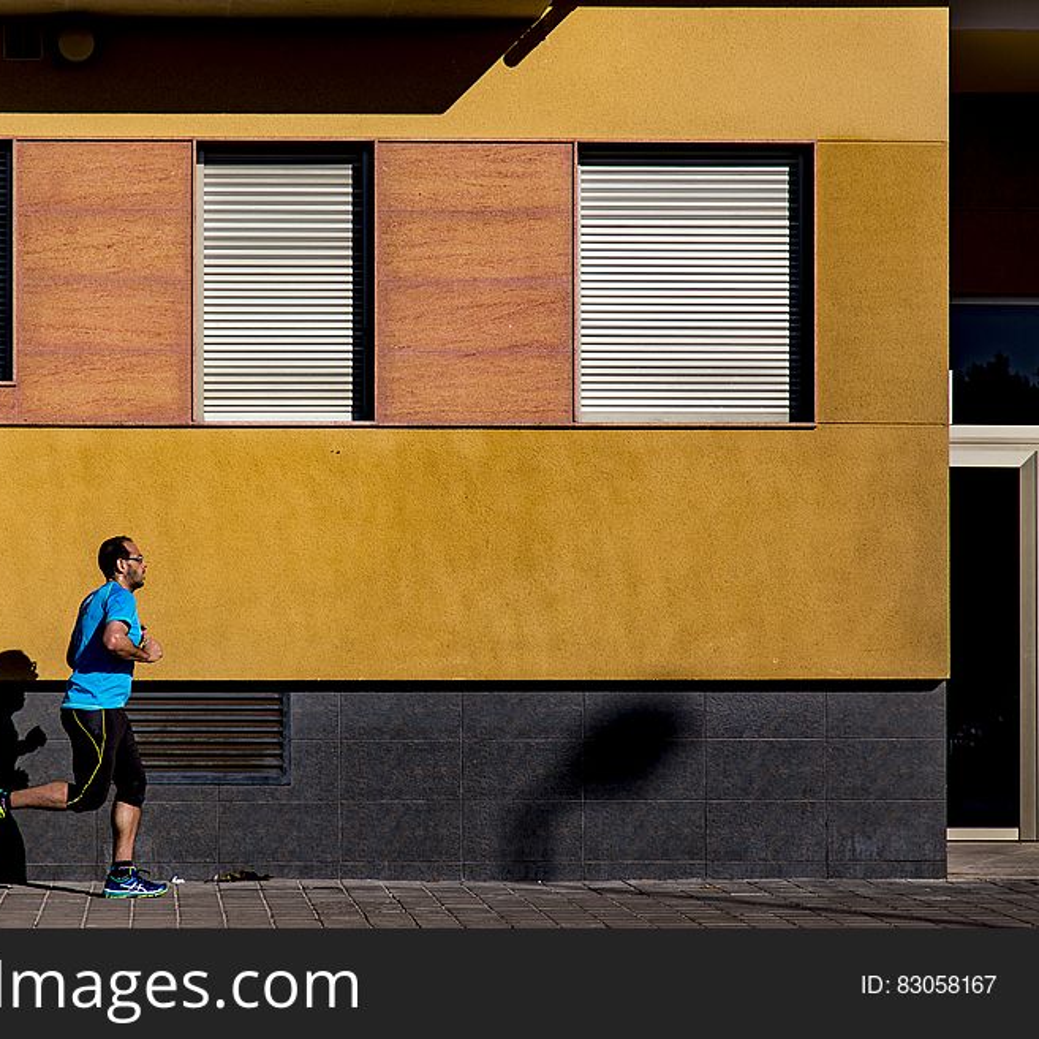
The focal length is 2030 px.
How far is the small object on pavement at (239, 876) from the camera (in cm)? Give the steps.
Edge pixels: (214, 878), (271, 876)
Actual size: about 32.4 cm
Size in pixels = sqrt((271 - 214)^2 + (878 - 876)^2) = 57 px
Depth = focal length * actual size / size in pixels = 2030 * 32.4 / 57 = 1153.9 cm
